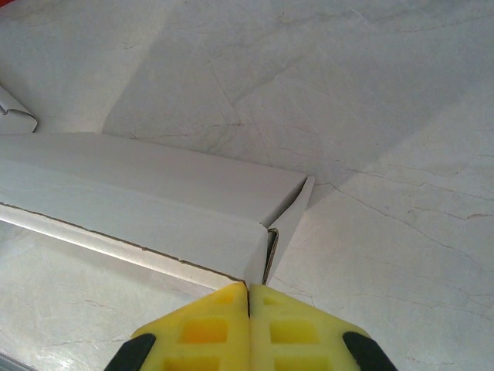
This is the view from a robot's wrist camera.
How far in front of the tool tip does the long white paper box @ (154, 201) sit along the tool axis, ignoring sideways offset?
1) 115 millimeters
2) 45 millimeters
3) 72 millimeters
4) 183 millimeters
2)
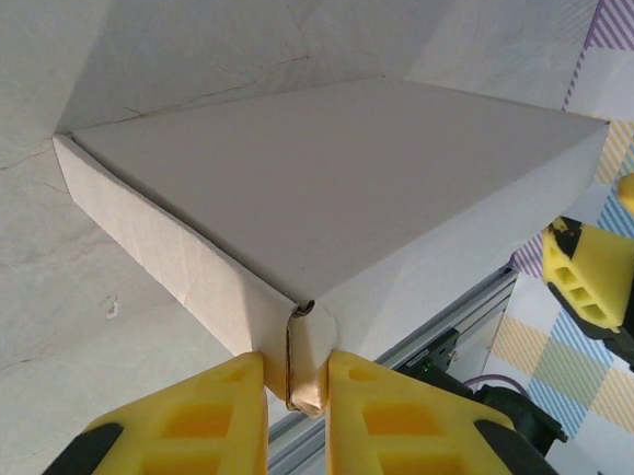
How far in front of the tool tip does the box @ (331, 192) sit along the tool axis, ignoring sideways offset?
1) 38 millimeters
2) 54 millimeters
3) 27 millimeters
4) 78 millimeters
1)
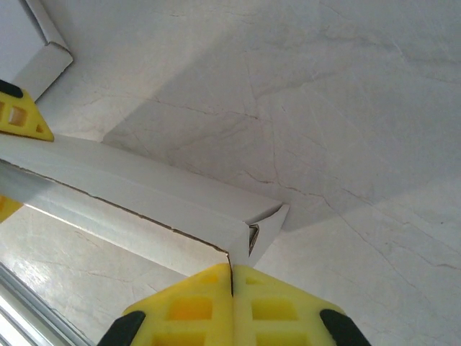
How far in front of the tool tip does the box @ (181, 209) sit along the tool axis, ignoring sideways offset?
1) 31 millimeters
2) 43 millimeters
1)
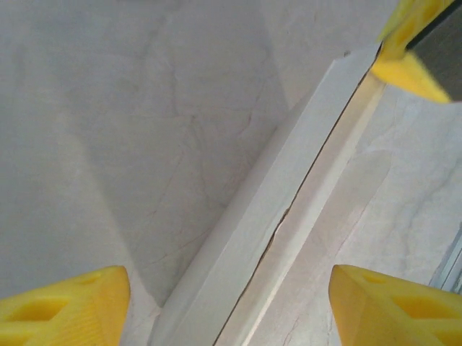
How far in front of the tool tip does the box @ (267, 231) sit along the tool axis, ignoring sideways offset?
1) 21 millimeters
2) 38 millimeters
2)
